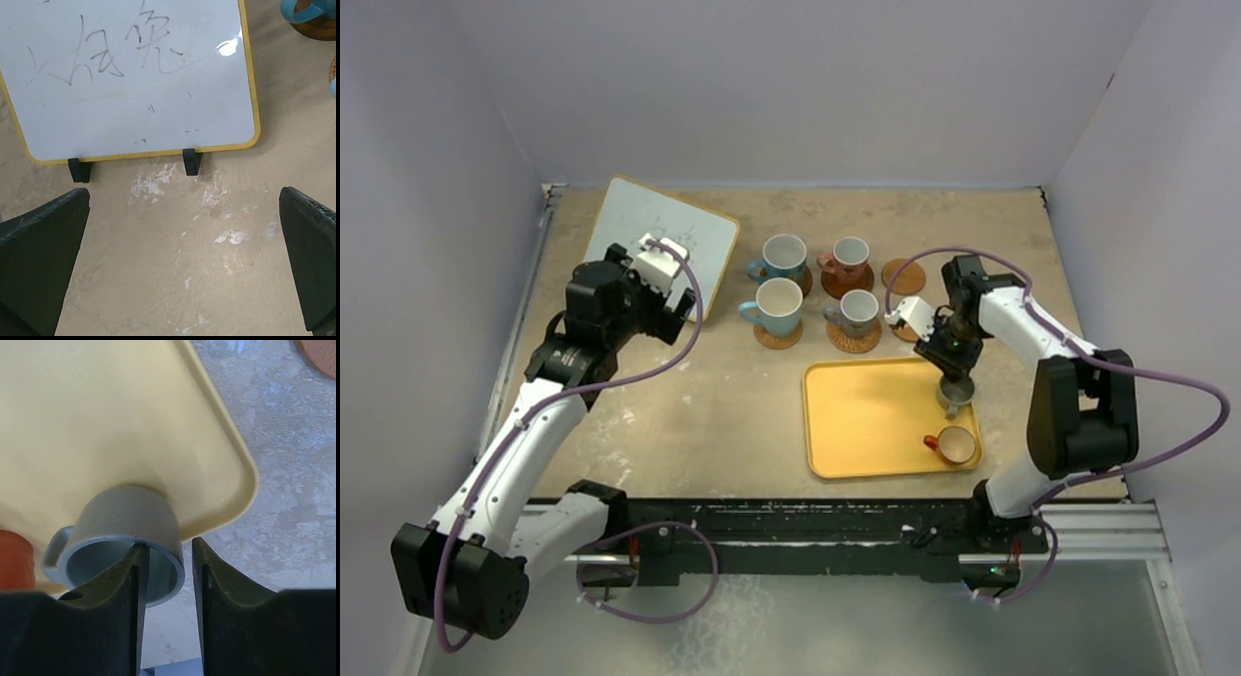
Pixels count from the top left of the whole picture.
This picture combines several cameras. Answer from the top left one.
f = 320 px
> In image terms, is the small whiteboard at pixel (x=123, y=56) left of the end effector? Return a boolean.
True
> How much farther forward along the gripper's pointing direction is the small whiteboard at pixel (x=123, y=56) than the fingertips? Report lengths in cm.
21.2
